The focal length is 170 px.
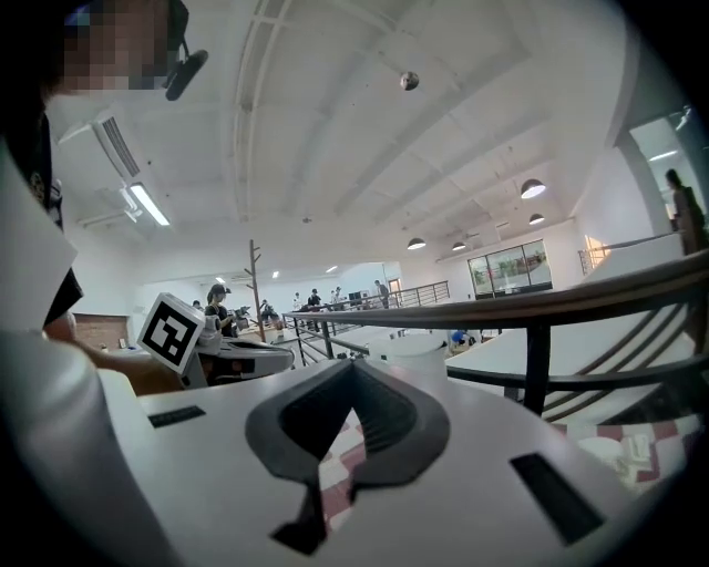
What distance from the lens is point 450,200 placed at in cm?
450.3

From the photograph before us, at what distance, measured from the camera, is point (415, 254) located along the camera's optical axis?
5835 mm

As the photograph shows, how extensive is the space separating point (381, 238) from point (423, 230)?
1809 millimetres

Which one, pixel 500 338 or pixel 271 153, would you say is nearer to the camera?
pixel 500 338

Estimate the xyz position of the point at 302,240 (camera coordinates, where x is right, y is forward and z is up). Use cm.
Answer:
(-143.6, 440.5, 106.7)

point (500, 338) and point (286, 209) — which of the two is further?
point (286, 209)

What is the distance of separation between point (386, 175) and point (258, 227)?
3.373 m

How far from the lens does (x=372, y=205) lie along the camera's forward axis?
4558mm

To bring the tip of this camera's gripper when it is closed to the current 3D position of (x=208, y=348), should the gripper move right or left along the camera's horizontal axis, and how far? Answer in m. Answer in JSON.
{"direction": "left", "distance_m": 0.161}

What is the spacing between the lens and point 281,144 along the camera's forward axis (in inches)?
84.84

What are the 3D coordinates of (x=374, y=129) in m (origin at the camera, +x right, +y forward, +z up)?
(0.333, 2.248, 2.554)

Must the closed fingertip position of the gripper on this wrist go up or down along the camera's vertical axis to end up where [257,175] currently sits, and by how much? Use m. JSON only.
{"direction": "up", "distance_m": 2.036}

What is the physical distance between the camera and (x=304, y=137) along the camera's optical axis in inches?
84.83

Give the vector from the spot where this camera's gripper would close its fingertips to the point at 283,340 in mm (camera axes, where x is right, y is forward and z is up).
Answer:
(-848, 1716, -668)

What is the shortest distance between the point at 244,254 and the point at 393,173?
411.4 cm

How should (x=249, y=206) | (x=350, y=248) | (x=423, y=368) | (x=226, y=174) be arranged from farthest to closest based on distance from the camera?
(x=350, y=248) > (x=249, y=206) > (x=226, y=174) > (x=423, y=368)

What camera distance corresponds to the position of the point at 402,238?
5671 mm

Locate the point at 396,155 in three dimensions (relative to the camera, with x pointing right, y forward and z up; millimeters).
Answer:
(790, 2761, 2414)

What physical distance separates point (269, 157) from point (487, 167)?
480.8cm

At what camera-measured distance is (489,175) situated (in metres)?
3.249

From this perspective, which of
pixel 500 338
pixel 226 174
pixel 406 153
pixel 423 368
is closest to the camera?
pixel 423 368

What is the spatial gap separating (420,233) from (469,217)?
1.852 m

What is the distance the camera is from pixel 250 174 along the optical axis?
2353 millimetres

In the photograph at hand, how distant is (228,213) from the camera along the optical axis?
10.425ft

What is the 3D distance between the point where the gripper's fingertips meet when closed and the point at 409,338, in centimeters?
35.3

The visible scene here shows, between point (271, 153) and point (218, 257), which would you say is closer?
point (271, 153)

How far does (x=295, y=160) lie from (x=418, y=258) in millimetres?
4945
